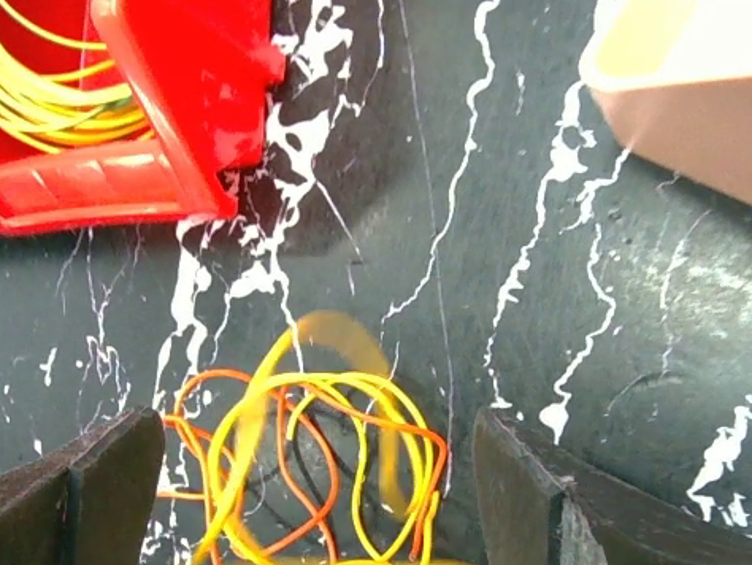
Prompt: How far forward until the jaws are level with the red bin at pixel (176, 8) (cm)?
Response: 10.7

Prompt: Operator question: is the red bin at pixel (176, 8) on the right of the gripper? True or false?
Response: false

